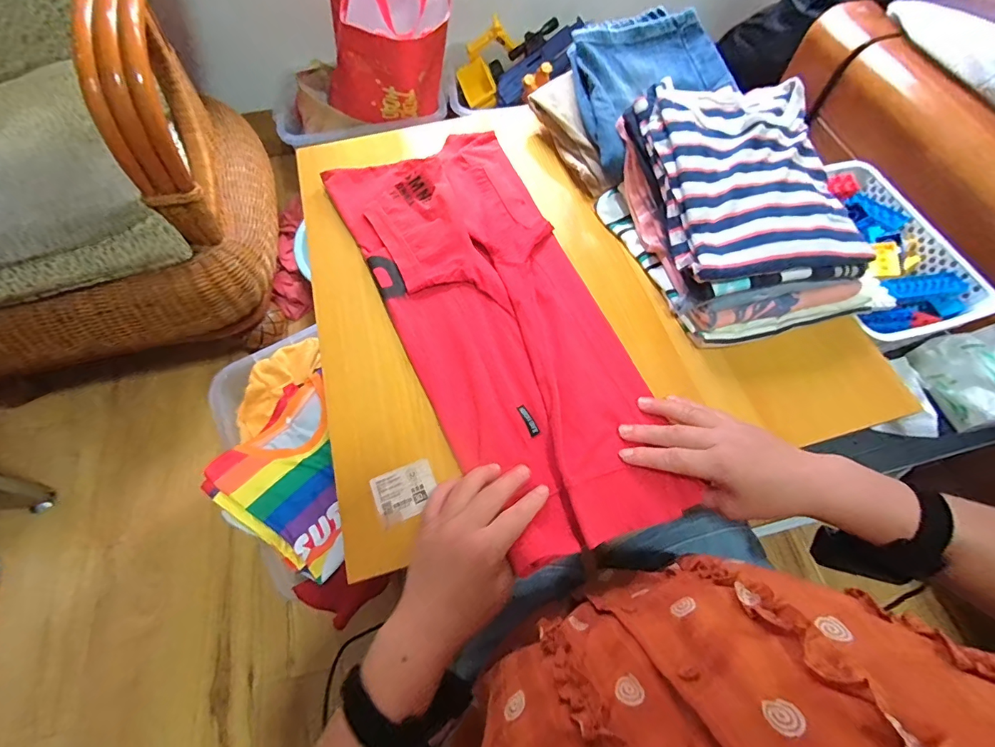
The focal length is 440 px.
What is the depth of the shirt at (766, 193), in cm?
48.5
